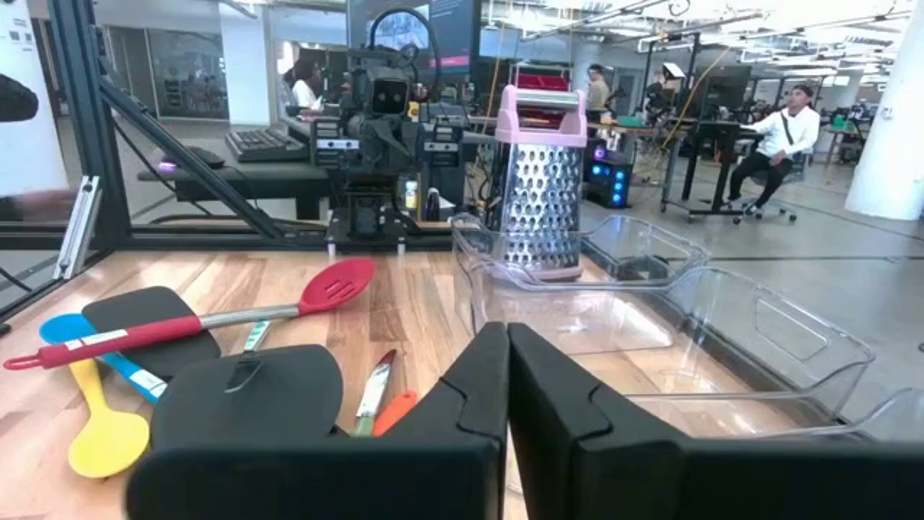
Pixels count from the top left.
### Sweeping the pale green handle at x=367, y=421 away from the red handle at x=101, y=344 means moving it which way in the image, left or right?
Right.

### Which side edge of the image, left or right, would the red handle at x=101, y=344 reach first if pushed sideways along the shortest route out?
Left.

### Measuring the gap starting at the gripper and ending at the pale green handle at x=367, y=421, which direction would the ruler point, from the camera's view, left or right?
Left.

